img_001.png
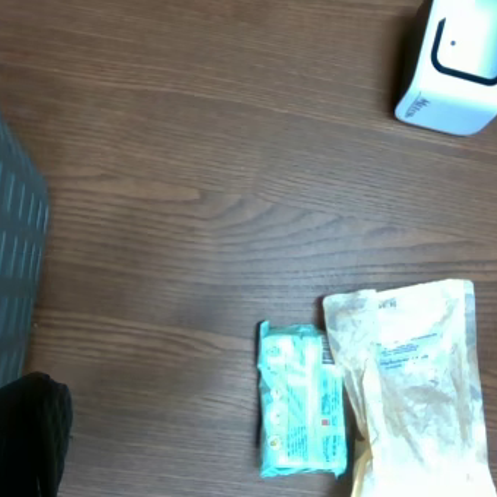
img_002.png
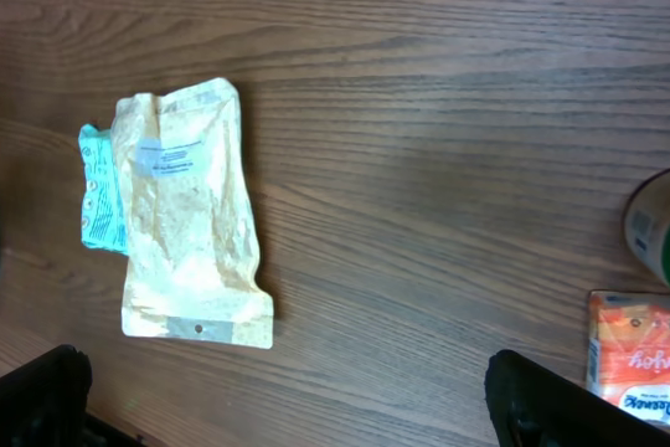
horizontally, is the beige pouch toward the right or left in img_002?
left
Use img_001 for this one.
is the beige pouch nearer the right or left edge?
right
